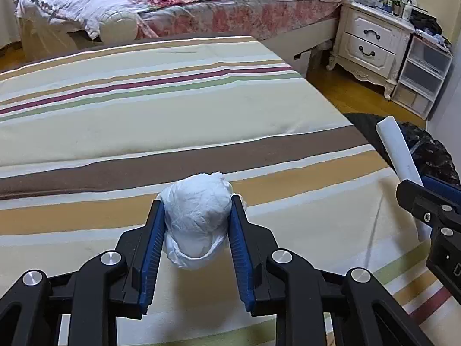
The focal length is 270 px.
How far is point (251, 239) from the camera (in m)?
0.085
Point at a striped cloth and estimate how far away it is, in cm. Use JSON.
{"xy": [62, 128], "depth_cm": 23.2}
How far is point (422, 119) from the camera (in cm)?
133.4
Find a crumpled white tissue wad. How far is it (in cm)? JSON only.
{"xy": [197, 217], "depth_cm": 10.4}
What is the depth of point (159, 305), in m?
0.121
